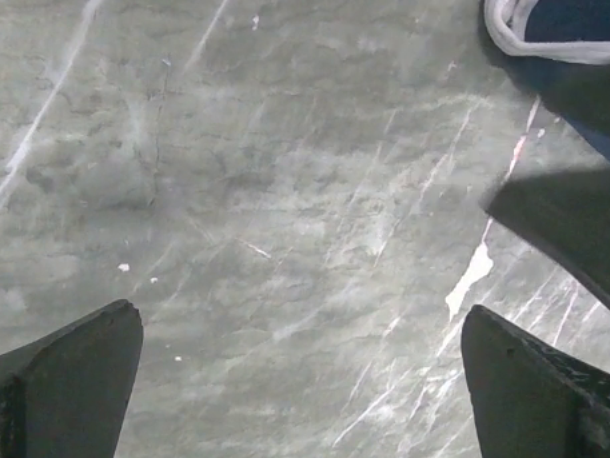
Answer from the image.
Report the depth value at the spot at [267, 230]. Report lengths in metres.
about 0.21 metres
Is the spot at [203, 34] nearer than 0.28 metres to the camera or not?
yes
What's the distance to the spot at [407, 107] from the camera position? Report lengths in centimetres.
about 21 centimetres
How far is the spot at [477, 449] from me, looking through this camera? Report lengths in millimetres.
about 323 millimetres
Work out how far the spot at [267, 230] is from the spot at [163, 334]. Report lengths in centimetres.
about 5 centimetres
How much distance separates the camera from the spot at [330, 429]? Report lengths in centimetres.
about 27 centimetres
